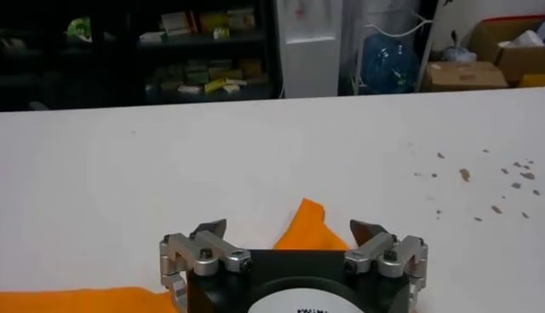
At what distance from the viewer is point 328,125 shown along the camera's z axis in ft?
1.153

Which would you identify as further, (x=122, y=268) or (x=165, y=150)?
(x=165, y=150)

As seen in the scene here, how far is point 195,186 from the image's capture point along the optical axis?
11.85 inches

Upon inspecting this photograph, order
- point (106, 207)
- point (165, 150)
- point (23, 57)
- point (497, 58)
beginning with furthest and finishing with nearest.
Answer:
point (23, 57) > point (497, 58) > point (165, 150) > point (106, 207)

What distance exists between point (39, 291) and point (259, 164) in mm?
224

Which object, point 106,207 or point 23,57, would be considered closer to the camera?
point 106,207

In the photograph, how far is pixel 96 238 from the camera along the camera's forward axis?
0.874 feet

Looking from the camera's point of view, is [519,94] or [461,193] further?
[519,94]

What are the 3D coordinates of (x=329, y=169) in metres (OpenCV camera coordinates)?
(0.057, 0.013, 0.298)

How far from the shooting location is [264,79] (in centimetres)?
173.4

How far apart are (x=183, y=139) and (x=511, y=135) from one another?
38.5cm

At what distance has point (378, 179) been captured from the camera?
28.3 cm

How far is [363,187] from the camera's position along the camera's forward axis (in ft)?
0.908

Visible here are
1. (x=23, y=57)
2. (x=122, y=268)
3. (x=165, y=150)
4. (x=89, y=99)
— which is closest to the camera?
(x=122, y=268)

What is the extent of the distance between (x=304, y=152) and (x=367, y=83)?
4.324 feet

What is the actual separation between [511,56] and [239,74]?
1.435 metres

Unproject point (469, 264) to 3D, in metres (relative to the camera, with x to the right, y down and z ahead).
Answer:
(0.150, 0.083, 0.214)

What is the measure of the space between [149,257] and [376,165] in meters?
0.239

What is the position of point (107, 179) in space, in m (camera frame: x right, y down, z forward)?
(-0.196, 0.025, 0.324)

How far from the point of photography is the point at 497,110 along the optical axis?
13.29 inches

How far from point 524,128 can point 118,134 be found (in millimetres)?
504

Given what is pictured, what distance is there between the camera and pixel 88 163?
34.7 cm

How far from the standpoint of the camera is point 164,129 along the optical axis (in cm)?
38.2
